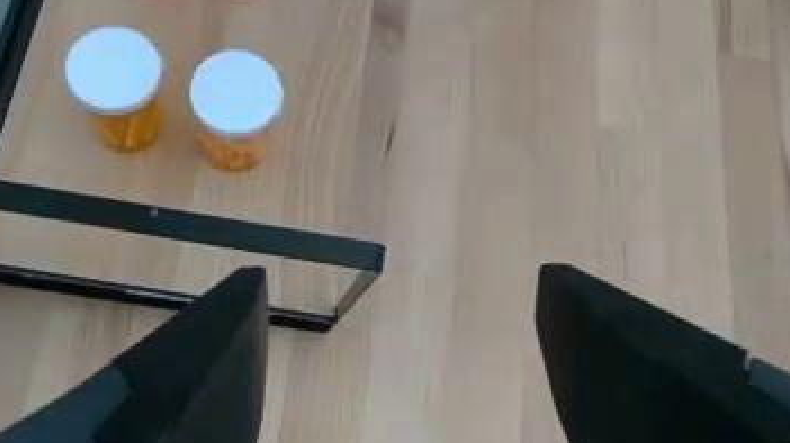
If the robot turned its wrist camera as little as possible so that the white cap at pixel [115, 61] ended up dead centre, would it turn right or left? left
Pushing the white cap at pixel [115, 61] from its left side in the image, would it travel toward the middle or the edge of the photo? the middle
